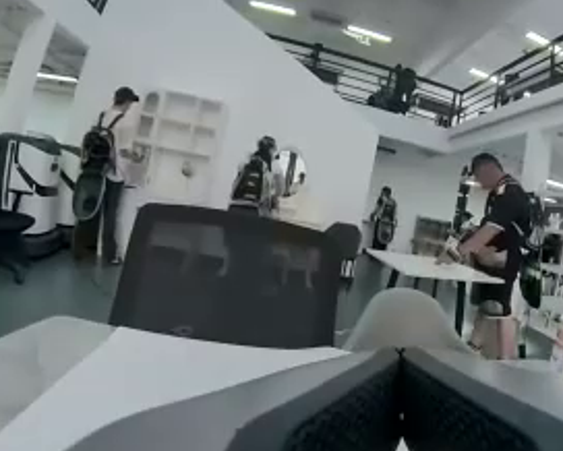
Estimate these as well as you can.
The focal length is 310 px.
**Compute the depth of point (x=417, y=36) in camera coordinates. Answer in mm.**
Depth: 5219 millimeters.

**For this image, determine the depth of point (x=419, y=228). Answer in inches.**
It's 202.0 inches away.

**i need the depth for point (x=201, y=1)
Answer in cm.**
About 328.3 centimeters from the camera.

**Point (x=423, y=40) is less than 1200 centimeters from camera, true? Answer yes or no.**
Yes.

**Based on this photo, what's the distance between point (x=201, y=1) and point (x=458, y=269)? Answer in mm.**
approx 3877 millimeters

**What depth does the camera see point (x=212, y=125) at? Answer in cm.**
Somewhere near 340.3 centimeters.

